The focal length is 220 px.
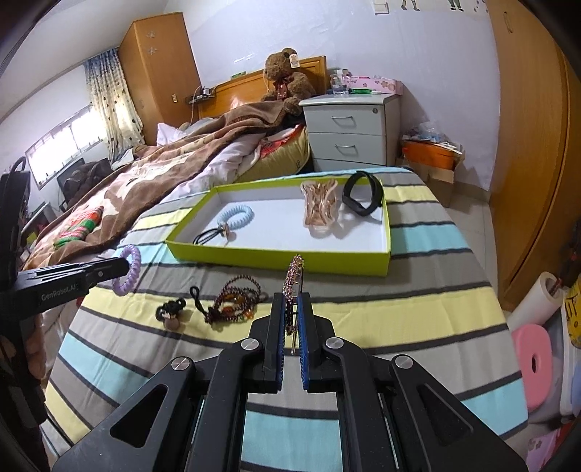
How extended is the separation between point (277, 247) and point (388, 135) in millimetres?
892

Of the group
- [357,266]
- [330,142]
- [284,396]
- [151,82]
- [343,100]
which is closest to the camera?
[284,396]

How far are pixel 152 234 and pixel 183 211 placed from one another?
3.03 inches

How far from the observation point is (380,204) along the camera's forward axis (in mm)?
258

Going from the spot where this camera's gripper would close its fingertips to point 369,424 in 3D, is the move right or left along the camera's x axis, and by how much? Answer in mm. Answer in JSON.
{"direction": "right", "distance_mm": 20}

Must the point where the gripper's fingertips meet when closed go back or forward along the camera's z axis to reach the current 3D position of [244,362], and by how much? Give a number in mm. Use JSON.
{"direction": "back", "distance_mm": 61}

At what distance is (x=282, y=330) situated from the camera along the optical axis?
0.288 ft

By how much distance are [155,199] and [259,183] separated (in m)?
0.485

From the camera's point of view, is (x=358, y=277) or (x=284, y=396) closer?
(x=284, y=396)

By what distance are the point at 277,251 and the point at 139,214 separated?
59.8 cm

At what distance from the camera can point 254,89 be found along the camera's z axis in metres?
1.426

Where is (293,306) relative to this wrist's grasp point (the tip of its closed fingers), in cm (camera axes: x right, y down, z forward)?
(0.2, -0.2, -1.0)

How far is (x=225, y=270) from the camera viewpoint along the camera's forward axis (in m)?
0.258

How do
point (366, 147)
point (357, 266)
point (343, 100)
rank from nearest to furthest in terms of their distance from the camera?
point (357, 266) < point (343, 100) < point (366, 147)

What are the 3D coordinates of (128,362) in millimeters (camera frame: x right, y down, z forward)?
(-177, 131, 174)

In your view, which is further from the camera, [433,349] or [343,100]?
[343,100]

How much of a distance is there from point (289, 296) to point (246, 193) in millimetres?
277

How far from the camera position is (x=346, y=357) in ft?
0.227

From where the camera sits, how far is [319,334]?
8.6cm

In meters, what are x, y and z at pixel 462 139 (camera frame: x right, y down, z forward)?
(0.993, -0.597, 0.883)

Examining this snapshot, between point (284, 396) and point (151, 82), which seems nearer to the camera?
point (284, 396)

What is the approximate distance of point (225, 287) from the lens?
0.689ft

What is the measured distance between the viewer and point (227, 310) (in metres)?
0.206

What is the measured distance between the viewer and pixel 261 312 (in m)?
0.205

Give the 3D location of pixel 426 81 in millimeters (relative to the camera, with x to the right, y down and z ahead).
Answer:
(760, -899, 806)

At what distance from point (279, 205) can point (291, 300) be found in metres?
0.238

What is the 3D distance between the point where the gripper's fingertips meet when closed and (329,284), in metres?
0.093
